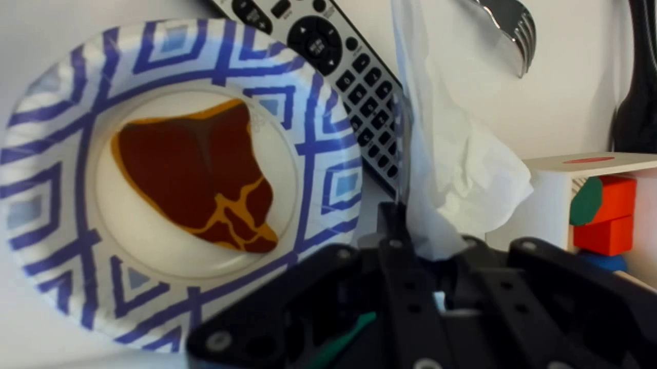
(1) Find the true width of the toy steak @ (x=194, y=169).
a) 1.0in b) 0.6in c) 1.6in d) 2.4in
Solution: d
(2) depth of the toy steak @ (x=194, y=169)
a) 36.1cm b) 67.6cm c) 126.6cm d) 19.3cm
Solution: d
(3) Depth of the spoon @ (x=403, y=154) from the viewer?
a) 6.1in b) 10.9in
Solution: a
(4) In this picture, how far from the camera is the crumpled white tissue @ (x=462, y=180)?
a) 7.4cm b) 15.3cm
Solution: b
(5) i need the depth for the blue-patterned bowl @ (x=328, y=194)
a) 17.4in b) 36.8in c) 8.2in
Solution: c
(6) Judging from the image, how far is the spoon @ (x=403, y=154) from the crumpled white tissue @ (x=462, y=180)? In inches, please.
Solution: 1.0in
